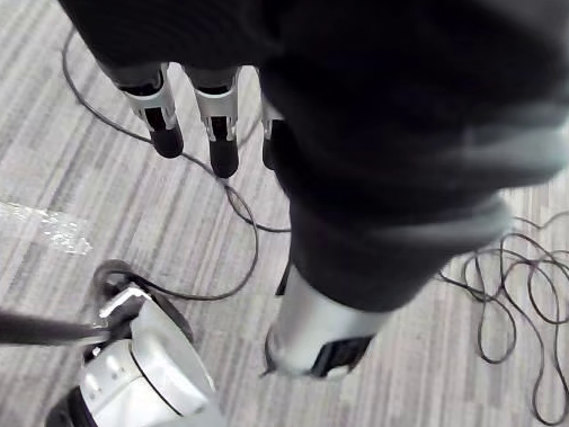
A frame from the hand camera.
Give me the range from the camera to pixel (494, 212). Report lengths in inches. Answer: Close to 2.8 inches.
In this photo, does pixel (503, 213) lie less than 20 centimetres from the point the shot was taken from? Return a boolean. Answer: True
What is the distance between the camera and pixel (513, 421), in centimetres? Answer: 81.0 centimetres.
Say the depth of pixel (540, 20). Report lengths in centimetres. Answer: About 4.5 centimetres from the camera.
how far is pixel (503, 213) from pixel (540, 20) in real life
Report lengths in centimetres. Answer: I get 4.0 centimetres.
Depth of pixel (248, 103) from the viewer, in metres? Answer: Depth: 0.705 metres.
